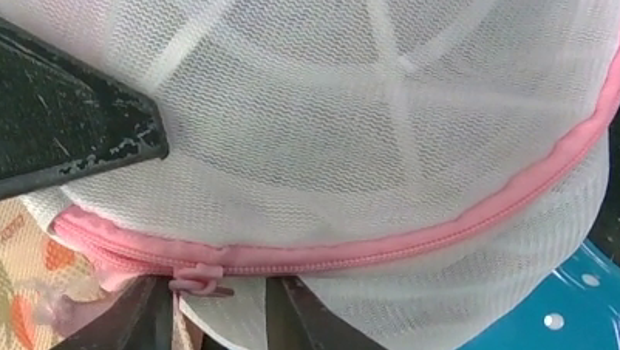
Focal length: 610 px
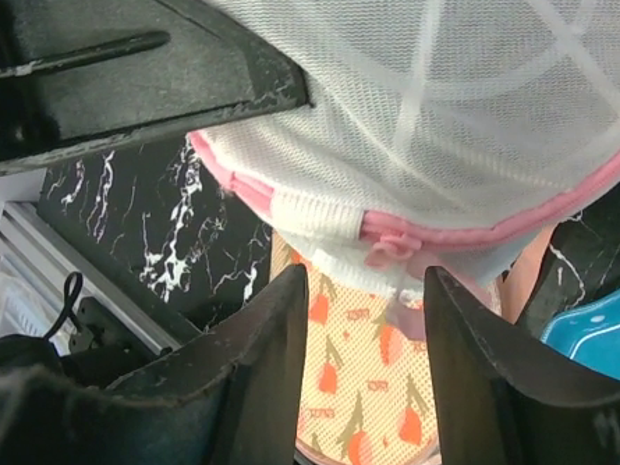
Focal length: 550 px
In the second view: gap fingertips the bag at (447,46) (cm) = 6.4
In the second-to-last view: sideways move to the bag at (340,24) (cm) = right: 2.8
